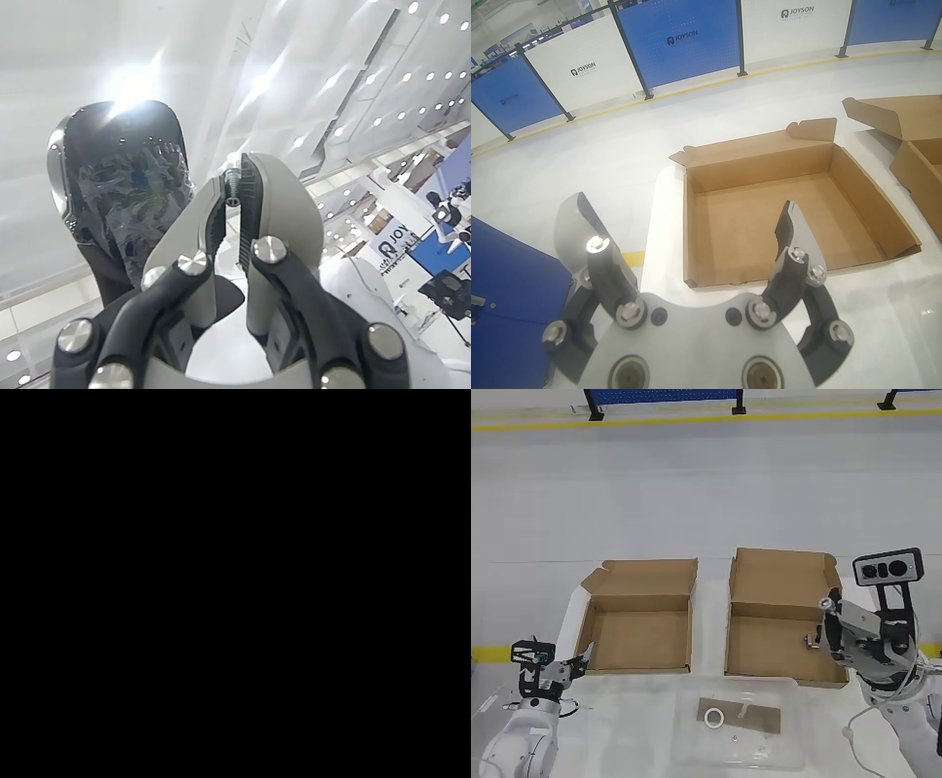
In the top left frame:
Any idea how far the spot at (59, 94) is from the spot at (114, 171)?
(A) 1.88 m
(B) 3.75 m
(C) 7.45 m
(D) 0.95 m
B
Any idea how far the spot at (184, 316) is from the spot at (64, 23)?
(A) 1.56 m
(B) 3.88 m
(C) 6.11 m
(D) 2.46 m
B
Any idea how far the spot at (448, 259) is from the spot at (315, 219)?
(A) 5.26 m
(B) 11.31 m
A
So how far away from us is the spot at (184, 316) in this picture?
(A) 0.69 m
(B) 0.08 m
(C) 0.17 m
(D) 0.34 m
B
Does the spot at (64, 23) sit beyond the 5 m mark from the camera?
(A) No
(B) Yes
A
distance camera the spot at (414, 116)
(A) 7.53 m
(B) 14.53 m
A
